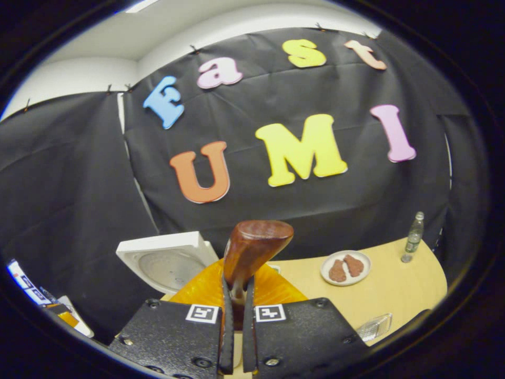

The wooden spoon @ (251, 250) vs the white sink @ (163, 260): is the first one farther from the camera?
No.

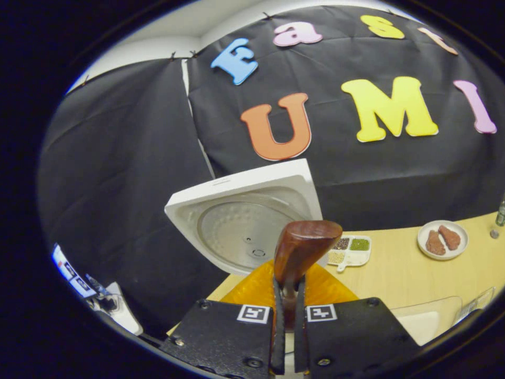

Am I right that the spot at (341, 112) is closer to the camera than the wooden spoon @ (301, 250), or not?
No.

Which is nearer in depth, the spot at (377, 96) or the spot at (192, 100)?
The spot at (377, 96).

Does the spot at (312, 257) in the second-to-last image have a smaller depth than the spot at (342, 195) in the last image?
No.

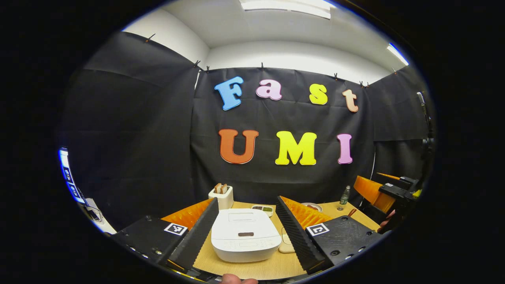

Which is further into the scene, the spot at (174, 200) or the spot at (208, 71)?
The spot at (208, 71).

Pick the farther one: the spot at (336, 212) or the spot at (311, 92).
The spot at (311, 92).

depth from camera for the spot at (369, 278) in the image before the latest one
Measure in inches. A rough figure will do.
13 inches.

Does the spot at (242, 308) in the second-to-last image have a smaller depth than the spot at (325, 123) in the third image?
Yes.

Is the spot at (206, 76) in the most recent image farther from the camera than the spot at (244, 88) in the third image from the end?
Yes.

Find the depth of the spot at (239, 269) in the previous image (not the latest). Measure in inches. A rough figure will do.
10 inches.

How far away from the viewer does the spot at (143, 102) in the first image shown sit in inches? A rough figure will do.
29 inches.

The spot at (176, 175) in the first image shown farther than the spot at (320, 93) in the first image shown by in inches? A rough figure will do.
9 inches.

